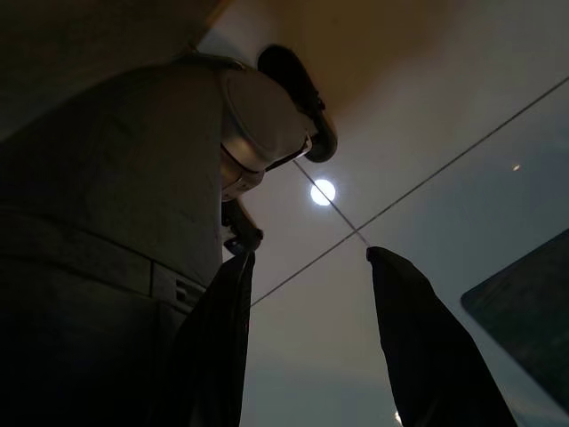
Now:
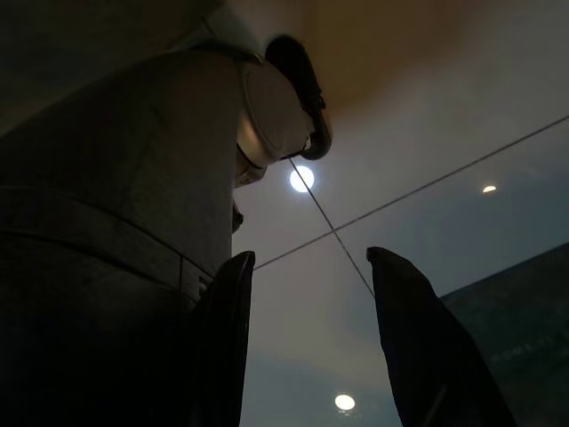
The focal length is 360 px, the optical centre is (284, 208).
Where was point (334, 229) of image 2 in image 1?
[356, 228]
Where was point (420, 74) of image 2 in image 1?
[413, 58]
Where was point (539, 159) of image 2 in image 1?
[558, 121]
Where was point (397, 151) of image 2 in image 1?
[406, 139]
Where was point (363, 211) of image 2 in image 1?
[381, 206]
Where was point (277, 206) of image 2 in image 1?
[295, 215]
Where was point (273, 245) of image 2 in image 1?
[297, 255]
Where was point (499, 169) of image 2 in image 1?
[516, 139]
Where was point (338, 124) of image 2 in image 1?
[341, 123]
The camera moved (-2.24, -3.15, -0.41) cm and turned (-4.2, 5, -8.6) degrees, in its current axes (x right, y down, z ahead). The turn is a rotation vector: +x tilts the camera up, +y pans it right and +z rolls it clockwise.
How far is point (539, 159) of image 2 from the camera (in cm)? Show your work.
In image 1: (558, 121)
Lens distortion: small
Corrected for the turn = (558, 121) rotated by (4.2, -5, 8.6) degrees = (526, 137)
Shift in y = 137 - 159 = -22 px
Pixels from centre = 137 - 208 = -71 px
Depth = (focal length · move down - pixels from centre · move ahead) / shift = (360 · (-3.15) - (-71) · (-0.41)) / (-22) = (-1134 - 29.11) / (-22) = -1163.11 / (-22) = 52.9 cm
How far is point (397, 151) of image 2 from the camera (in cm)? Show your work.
In image 1: (406, 139)
Lens distortion: small
Corrected for the turn = (406, 139) rotated by (4.2, -5, 8.6) degrees = (384, 130)
Shift in y = 130 - 151 = -21 px
Pixels from centre = 130 - 208 = -78 px
Depth = (focal length · move down - pixels from centre · move ahead) / shift = (360 · (-3.15) - (-78) · (-0.41)) / (-21) = (-1134 - 31.98) / (-21) = -1165.98 / (-21) = 55.5 cm
